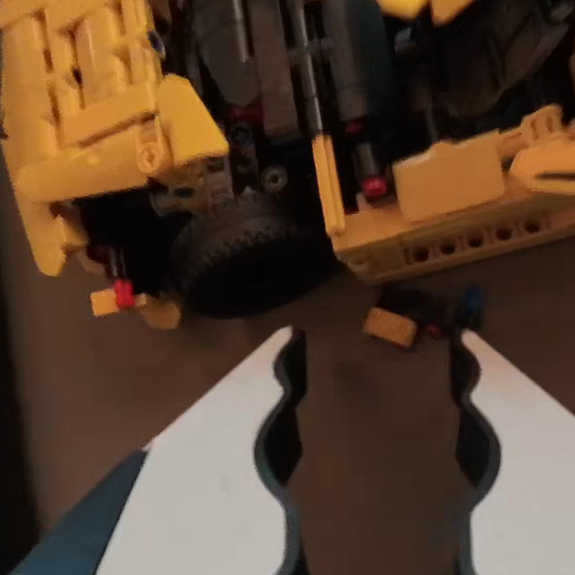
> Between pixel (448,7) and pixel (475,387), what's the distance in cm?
roughly 7.0cm
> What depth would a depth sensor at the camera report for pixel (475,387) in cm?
roughly 10.2cm
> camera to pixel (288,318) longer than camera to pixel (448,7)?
yes
